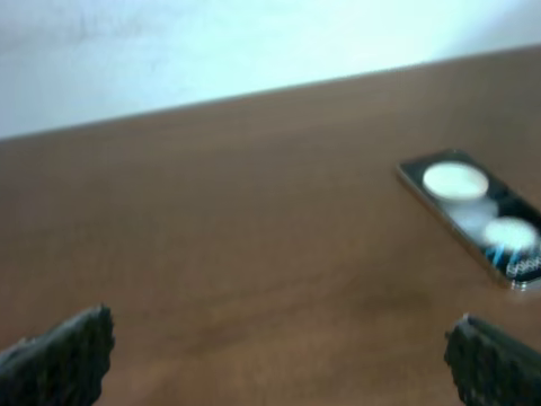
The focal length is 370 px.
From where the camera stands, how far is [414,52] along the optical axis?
57.4 cm

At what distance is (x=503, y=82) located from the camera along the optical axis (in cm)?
49.4

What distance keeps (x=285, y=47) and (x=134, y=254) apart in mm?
381

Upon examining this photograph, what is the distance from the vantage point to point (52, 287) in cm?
31.4

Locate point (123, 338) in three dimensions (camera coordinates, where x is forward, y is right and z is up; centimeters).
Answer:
(26.2, -10.4, -9.6)

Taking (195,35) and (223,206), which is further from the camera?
(195,35)

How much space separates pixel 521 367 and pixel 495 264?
0.716 feet

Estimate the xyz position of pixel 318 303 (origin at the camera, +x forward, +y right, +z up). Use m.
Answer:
(0.260, 0.034, -0.072)

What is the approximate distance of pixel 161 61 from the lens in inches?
21.19

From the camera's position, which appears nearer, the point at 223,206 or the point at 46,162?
the point at 223,206

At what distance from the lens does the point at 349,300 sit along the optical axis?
0.258 m

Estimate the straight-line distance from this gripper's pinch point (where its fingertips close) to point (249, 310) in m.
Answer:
0.177

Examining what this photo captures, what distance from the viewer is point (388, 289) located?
0.854 feet

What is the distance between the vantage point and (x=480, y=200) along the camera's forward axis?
30.7 centimetres

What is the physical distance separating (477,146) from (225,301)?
0.310 metres

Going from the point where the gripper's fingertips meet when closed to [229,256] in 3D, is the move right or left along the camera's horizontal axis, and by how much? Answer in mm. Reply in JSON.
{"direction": "left", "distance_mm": 38}

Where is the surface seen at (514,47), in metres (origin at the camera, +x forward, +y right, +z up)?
(0.589, 0.409, 0.260)

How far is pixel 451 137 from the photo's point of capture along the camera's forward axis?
405 mm

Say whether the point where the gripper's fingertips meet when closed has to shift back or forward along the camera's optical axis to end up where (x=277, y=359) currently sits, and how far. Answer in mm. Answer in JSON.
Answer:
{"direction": "forward", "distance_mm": 137}

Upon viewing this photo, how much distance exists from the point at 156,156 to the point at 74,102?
19.6cm

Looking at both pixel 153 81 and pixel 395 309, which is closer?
pixel 395 309

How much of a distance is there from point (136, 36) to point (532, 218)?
0.519 metres

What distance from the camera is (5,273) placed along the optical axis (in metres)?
0.337

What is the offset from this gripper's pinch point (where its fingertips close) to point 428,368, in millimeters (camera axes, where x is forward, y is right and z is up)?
(118, 91, -65)

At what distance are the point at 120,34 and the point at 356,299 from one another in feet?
1.558

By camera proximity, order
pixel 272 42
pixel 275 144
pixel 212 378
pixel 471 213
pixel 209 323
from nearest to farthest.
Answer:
1. pixel 212 378
2. pixel 209 323
3. pixel 471 213
4. pixel 275 144
5. pixel 272 42

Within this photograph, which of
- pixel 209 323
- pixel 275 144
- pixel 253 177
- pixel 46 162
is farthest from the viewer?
pixel 46 162
